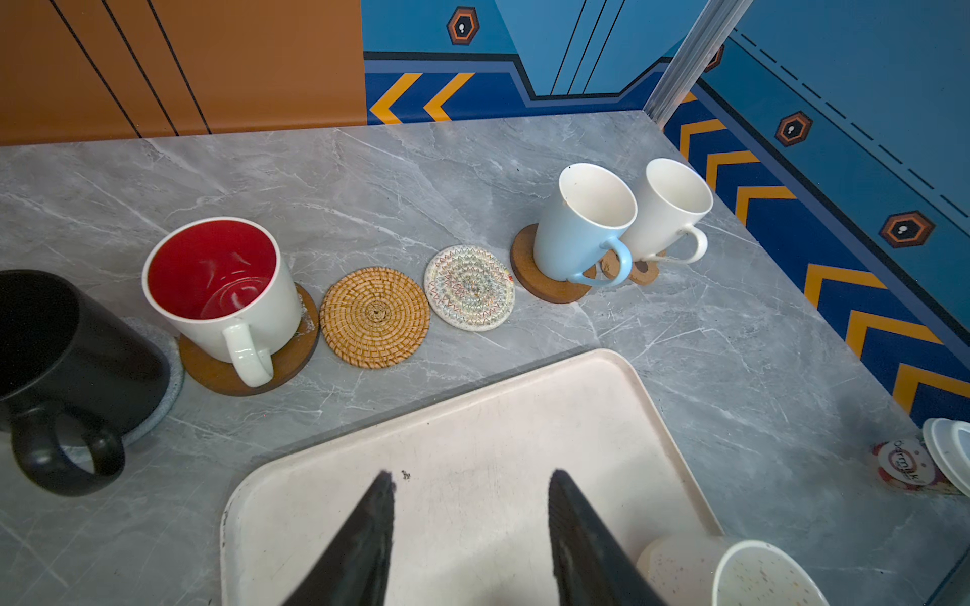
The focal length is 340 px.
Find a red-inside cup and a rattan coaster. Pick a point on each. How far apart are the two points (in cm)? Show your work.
Red-inside cup: pixel (220, 283), depth ≈ 28.7 cm
Rattan coaster: pixel (374, 316), depth ≈ 34.3 cm
Gap in the image plane ≈ 11.7 cm
Depth gap = 34.3 - 28.7 = 5.6 cm
Straight-line distance = sqrt(gap in the image plane^2 + depth gap^2) = sqrt(11.7^2 + 5.6^2) = 13.0 cm
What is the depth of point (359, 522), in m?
0.074
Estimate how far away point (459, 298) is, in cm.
37.3
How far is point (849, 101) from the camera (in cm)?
47.5
